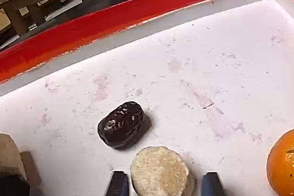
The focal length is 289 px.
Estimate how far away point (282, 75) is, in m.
0.17
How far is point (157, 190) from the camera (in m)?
0.12
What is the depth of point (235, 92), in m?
0.17
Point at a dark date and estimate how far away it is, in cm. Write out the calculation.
Position in the image: (123, 131)
Edge pixels: (104, 143), (143, 110)
Size in pixels = √((143 − 104)² + (143 − 110)²) = 51 px
Real size ≈ 2.7 cm
Depth = focal length × real size ÷ size in pixels = 289 × 2.7 ÷ 51 = 15.3 cm
